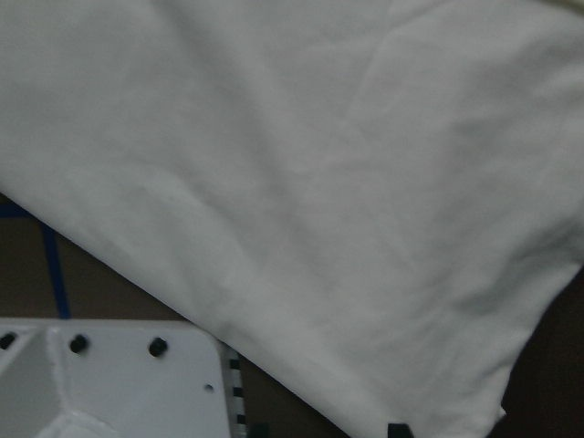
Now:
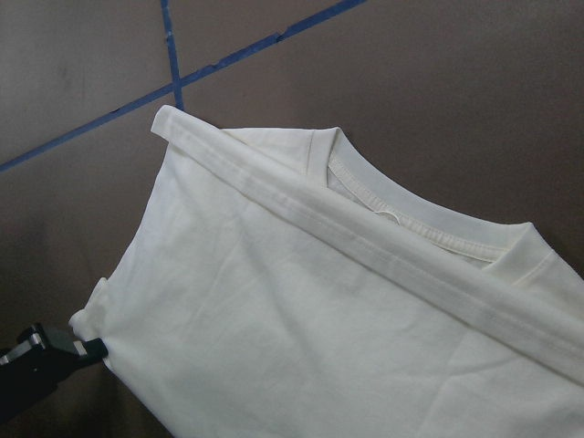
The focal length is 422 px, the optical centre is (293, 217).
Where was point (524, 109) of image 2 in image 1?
out of view
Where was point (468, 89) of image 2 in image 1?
out of view
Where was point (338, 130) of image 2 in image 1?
out of view
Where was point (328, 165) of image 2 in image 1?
out of view
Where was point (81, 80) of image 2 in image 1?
out of view
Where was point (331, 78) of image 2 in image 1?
out of view
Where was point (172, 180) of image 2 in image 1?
out of view
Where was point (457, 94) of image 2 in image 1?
out of view
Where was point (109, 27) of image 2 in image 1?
out of view
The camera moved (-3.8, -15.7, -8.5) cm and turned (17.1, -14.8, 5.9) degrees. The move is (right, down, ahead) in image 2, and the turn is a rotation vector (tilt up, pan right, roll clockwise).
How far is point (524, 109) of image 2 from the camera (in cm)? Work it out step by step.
Same point in image 1: out of view, so can't triangulate
Depth by eye ≈ 30.1 cm
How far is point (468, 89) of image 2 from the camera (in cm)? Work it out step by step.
Same point in image 1: out of view, so can't triangulate
Depth by eye ≈ 31.8 cm
